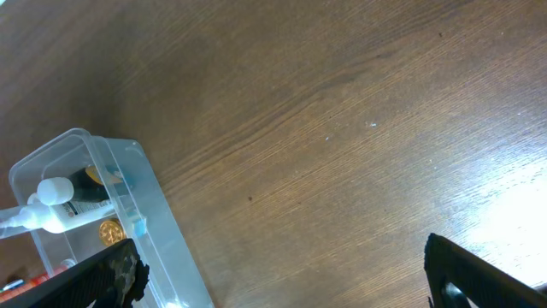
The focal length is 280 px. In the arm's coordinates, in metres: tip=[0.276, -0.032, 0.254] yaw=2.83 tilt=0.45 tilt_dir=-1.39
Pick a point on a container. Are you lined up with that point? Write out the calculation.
Container: at (79, 150)
Where the gripper would land: (318, 173)
Error right in the image ≈ -0.291 m
Error up in the image ≈ 0.027 m
Image right, in the arm's axes = (cos(yaw), sin(yaw)) = (cos(2.83), sin(2.83)) = (-0.952, 0.307)
Image up, in the arm's axes = (-sin(yaw), cos(yaw)) = (-0.307, -0.952)
Move = error right * image right + error up * image up = -0.291 * (-0.952, 0.307) + 0.027 * (-0.307, -0.952) = (0.269, -0.115) m
New position = tip + move = (0.276, -0.032) + (0.269, -0.115) = (0.545, -0.147) m
Distance to move = sqrt(0.269^2 + (-0.115)^2) = 0.293 m
Lined up (within 0.02 m)? 0.293 >= 0.02, so no
